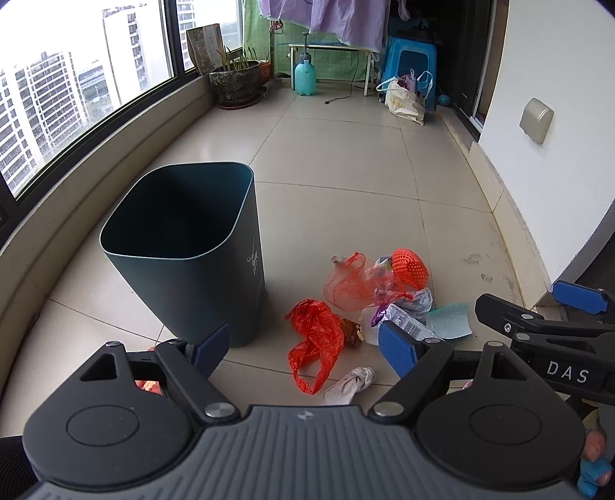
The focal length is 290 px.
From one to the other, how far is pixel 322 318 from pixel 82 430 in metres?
0.495

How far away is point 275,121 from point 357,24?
0.739m

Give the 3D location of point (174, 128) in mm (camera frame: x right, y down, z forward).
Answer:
(-621, -634, 1187)

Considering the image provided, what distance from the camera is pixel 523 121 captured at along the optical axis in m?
0.678

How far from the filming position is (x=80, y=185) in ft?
2.301

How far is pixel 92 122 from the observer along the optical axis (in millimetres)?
777

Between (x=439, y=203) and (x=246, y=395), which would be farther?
(x=439, y=203)

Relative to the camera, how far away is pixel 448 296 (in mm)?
618

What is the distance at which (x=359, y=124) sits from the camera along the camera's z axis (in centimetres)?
129.5

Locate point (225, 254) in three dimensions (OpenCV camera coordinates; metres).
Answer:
(-0.086, -0.007, 0.315)

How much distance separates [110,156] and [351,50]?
1.516 m

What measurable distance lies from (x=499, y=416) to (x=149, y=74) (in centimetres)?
155.8

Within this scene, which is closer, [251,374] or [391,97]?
[251,374]

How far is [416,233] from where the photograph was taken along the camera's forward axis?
30.01 inches

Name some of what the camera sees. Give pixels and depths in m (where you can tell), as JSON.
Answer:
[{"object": "upright bin", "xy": [180, 250], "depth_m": 0.493}, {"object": "net", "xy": [352, 282]}]

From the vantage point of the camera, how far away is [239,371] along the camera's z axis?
1.634 ft

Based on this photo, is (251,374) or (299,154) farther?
(299,154)

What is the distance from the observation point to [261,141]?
3.727 ft
